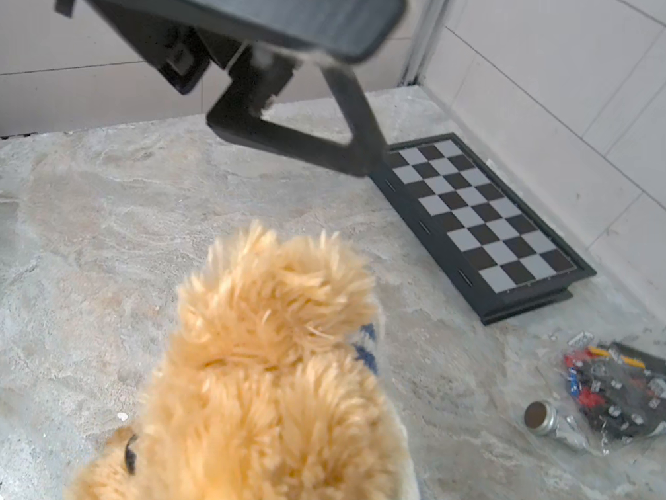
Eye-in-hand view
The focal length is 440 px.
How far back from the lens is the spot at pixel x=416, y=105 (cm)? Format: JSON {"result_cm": 80.9}
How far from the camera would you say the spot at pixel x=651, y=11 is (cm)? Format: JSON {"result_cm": 60.7}
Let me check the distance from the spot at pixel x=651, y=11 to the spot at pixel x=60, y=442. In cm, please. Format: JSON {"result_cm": 72.0}
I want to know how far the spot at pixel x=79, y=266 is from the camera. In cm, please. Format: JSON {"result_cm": 43.5}
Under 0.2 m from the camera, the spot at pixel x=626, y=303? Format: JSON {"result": false}
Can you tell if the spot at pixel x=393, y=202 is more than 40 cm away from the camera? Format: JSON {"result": true}
